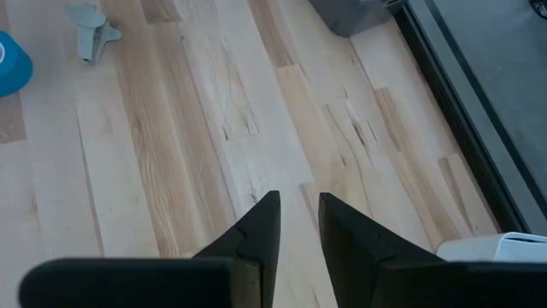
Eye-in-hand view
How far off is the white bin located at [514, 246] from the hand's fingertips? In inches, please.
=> About 12.4 in
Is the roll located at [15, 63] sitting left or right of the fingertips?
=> Left
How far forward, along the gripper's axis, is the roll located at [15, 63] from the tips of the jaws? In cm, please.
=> About 17.6 cm
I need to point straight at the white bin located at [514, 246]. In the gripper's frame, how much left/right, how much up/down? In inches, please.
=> Right 9.6 in, down 5.5 in
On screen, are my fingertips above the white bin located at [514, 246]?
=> Yes
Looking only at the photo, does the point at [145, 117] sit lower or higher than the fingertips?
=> Higher
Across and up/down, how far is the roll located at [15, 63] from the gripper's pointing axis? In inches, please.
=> Left 9.9 in, up 1.7 in
